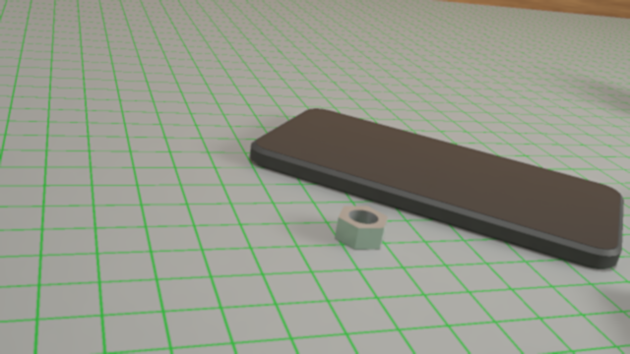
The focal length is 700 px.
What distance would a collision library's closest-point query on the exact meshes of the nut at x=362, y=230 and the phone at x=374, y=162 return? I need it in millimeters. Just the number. 21
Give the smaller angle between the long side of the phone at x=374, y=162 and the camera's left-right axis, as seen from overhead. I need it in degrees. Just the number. 23
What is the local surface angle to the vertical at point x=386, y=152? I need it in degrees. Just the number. 90
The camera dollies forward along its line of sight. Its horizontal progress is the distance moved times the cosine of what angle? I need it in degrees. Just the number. 23
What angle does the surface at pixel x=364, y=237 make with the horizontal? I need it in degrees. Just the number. 90
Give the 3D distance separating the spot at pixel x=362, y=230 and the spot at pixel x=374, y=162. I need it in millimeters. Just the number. 61
